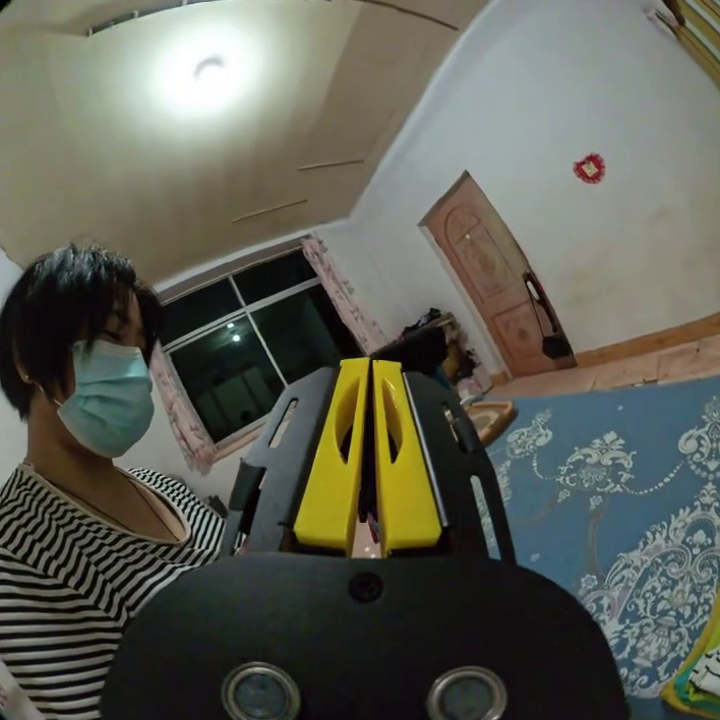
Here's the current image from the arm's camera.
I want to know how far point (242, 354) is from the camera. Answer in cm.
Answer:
About 392.1 cm.
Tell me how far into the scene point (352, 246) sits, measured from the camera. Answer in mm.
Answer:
About 4596 mm.
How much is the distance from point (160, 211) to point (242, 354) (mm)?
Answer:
About 2192 mm.
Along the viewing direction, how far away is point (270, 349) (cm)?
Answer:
About 404.5 cm.
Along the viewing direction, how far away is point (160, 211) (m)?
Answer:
About 2.417 m.
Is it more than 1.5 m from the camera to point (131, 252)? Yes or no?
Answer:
Yes.
